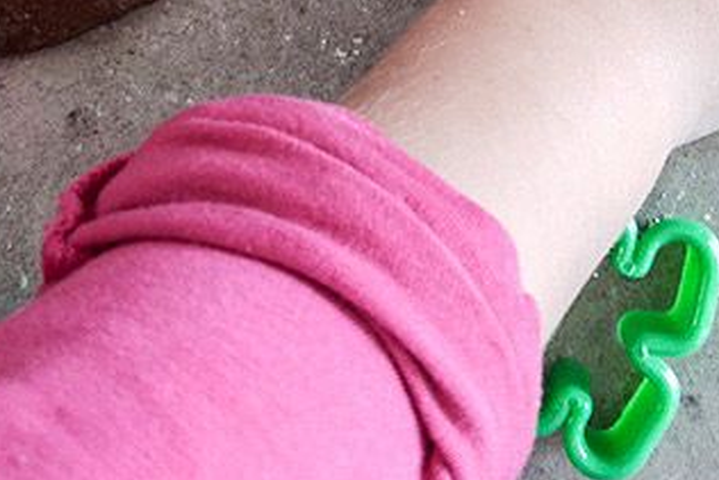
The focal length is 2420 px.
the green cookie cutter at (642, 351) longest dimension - 56 mm
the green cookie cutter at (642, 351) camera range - 477 mm
